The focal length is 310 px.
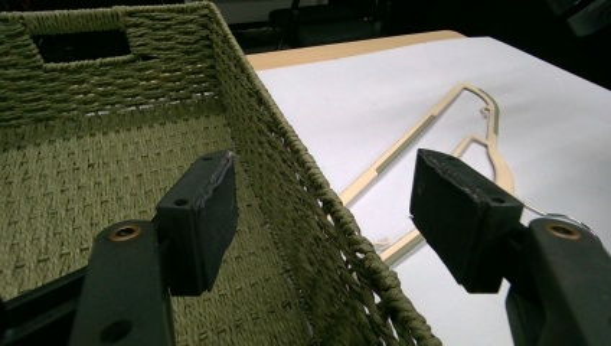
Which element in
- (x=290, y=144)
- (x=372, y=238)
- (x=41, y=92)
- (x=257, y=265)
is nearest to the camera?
(x=290, y=144)

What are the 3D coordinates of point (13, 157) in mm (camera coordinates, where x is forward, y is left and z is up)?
(302, 284, 15)

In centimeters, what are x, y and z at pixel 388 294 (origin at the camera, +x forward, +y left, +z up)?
(11.5, -3.1, -4.5)

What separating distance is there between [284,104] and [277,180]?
0.23 m

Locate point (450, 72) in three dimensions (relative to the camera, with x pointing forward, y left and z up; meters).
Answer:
(0.531, -0.247, 0.172)

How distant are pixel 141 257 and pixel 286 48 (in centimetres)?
120.3

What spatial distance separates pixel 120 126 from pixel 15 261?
0.17m

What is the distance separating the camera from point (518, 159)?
373 mm

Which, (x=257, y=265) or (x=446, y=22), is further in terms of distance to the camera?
(x=446, y=22)

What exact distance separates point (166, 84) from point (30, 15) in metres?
0.13

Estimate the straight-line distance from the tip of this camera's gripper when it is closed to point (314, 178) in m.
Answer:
0.05

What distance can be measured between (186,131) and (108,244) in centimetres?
30.4

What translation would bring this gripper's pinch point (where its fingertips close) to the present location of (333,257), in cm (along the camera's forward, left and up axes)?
(4.6, -0.9, -4.6)

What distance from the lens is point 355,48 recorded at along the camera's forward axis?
60.8 cm

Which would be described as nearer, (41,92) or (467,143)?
(41,92)

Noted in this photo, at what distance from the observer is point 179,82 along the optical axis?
37.0 cm

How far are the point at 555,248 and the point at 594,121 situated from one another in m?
0.55

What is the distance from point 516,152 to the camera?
383 mm

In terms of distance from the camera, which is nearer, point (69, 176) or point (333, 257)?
point (333, 257)

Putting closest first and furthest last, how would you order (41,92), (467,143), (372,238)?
(372,238) → (41,92) → (467,143)

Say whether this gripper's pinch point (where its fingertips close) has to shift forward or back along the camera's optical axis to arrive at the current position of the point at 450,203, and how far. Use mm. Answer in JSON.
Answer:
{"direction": "back", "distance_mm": 23}

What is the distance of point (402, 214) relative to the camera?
11.71 inches

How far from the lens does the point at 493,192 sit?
7.7 cm

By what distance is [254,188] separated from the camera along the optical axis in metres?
0.29

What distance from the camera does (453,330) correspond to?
224mm

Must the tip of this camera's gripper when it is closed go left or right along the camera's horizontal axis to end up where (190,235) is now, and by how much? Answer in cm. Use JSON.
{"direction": "left", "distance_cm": 3.1}

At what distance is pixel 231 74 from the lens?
0.29 meters
